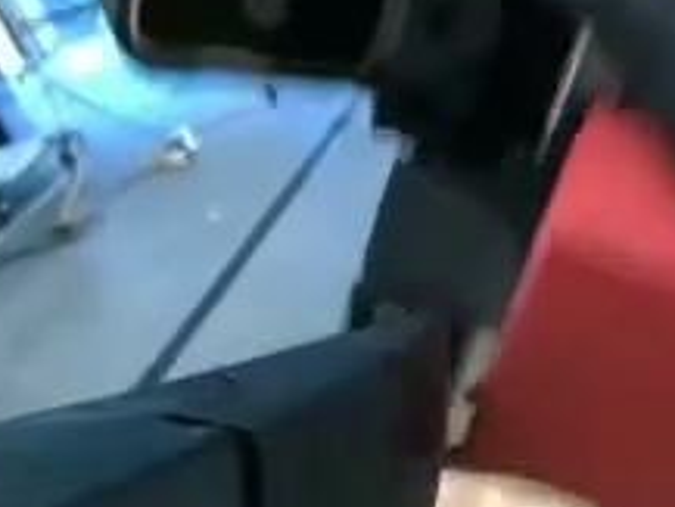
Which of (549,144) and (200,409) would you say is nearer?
(200,409)

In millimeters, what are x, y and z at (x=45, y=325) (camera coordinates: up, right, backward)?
(-209, -852, -3328)

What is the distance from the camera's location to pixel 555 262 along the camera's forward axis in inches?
3.65

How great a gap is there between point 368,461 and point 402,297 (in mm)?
92

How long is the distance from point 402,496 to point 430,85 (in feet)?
0.312

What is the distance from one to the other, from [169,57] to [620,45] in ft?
0.272

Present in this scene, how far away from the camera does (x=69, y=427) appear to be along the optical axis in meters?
0.066

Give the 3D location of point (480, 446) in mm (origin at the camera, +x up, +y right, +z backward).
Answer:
(-20, 15, -105)

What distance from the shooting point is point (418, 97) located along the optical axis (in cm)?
17.6

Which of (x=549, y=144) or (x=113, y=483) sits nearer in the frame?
(x=113, y=483)

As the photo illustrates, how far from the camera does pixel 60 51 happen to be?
490.2 cm

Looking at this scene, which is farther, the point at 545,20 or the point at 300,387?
the point at 545,20

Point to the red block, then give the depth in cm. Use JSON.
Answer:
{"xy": [651, 359], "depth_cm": 9.3}

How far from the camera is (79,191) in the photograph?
4.207m

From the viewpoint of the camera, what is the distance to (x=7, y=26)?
477.9cm

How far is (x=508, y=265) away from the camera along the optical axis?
0.516ft

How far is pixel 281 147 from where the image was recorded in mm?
3878
